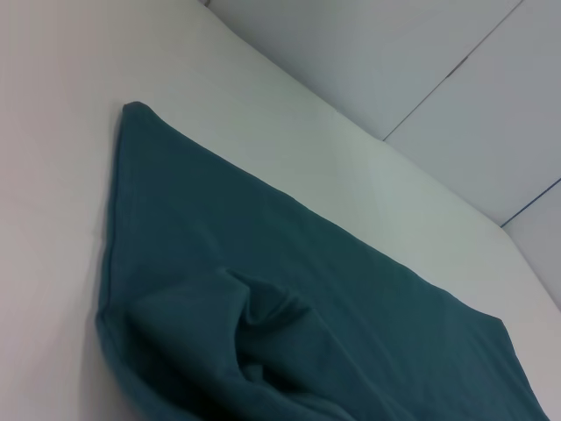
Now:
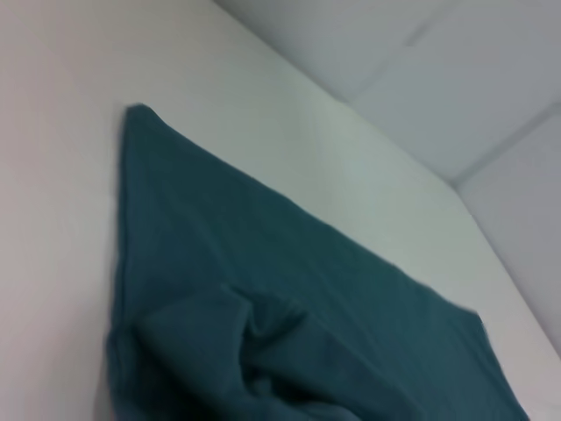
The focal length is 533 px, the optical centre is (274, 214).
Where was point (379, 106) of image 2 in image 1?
[420, 145]
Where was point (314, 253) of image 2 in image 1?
[349, 307]
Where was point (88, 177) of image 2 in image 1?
[98, 231]
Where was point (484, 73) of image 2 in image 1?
[533, 108]
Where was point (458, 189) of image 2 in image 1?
[508, 229]
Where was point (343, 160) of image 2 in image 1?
[382, 202]
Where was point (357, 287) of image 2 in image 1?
[398, 345]
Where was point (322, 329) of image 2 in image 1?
[358, 398]
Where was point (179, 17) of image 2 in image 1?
[210, 61]
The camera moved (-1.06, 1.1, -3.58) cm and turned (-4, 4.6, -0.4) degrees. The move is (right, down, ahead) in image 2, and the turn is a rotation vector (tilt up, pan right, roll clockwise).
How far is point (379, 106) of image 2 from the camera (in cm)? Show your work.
Same point in image 1: (420, 145)
Lens distortion: small
Corrected for the turn = (420, 145) rotated by (4, -4.6, 0.4) degrees = (377, 109)
Shift in y = 109 - 106 = 3 px, too small to triangulate
Depth by eye ≈ 104.9 cm
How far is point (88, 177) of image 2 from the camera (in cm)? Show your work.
Same point in image 1: (98, 231)
Lens distortion: small
Corrected for the turn = (98, 231) rotated by (4, -4.6, 0.4) degrees = (49, 192)
Shift in x = 49 - 88 = -39 px
Pixels from centre = 49 - 274 = -225 px
Depth = (focal length * move right - pixels from centre * move ahead) / shift = (533 * (-1.06) - (-225) * (-3.58)) / (-39) = (-564.98 - 805.5) / (-39) = -1370.48 / (-39) = 35.1 cm
